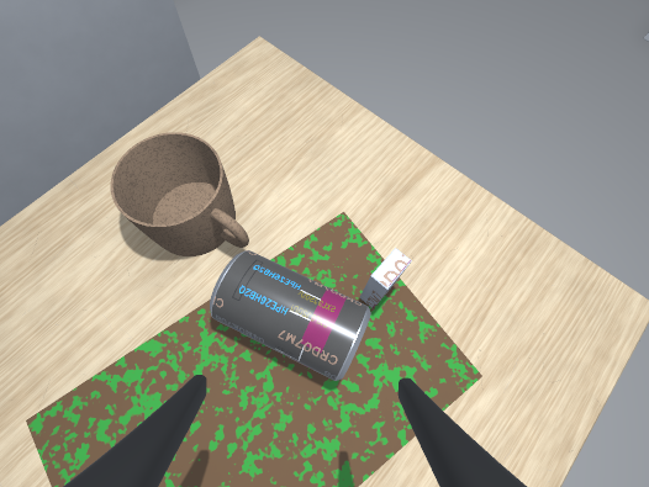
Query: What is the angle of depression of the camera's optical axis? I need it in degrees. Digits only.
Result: 68
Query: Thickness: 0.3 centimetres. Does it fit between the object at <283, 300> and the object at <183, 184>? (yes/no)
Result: Yes.
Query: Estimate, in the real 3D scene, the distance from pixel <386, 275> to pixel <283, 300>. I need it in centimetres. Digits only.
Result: 8.3
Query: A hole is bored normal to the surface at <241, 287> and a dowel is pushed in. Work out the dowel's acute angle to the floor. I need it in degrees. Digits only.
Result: 82
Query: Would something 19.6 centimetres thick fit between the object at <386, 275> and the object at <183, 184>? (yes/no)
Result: No.
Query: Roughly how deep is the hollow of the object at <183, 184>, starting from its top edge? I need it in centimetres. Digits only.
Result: 7.5
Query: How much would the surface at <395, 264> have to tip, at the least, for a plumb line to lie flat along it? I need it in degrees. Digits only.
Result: 90
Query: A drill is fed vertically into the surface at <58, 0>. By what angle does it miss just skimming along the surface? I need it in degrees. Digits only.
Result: 0
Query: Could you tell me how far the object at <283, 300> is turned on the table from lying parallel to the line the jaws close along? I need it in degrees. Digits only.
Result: 25
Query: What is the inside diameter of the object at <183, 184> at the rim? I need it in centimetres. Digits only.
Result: 8.9
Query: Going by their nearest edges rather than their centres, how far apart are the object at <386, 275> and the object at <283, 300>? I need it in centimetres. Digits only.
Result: 1.1
